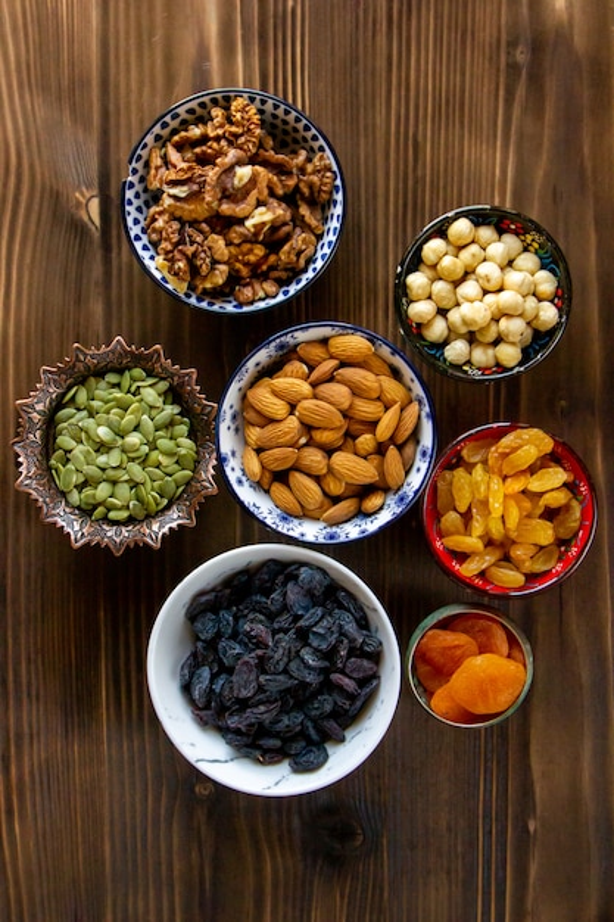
Q1. the blue and white bowl at (283, 137) how wide
Reply in plain English.
A1. Just about 11.3 centimeters.

Q2. How broad is the white bowl of raisins at (274, 670)? Reply in plain English.
A2. That'd be about 12.7 centimeters.

Q3. Tell me how far into the scene the blue and white bowl at (283, 137) sits, measured from the camera. Reply in plain English.
A3. Roughly 69.4 centimeters from the viewpoint.

